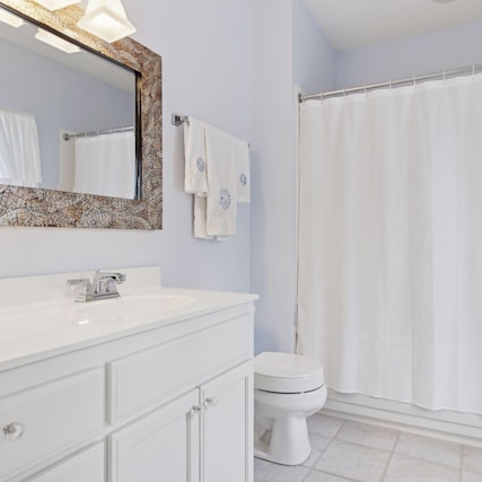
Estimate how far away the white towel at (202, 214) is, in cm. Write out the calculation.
Edge pixels: (195, 194), (204, 239)
Real span ~ 22.4 cm
Span in the image = sqrt((204 - 195)**2 + (239 - 194)**2) = 46 px
Focal length ~ 390 px
Depth = focal length * real span / span in the image = 390 * 22.4 / 46 = 189.9 cm
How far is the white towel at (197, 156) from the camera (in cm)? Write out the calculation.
Edge pixels: (195, 119), (196, 194)
Real span ~ 35.0 cm
Span in the image = sqrt((196 - 195)**2 + (194 - 119)**2) = 75 px
Depth = focal length * real span / span in the image = 390 * 35.0 / 75 = 182.0 cm
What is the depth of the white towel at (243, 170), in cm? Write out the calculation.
Edge pixels: (242, 139), (244, 203)
Real span ~ 35.1 cm
Span in the image = sqrt((244 - 242)**2 + (203 - 139)**2) = 64 px
Depth = focal length * real span / span in the image = 390 * 35.1 / 64 = 213.9 cm
